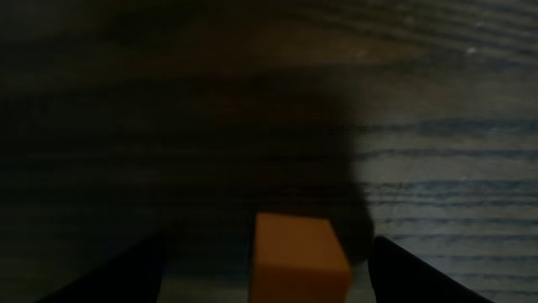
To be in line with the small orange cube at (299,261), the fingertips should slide 10 mm to the right.
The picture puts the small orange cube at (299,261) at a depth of 69 mm.
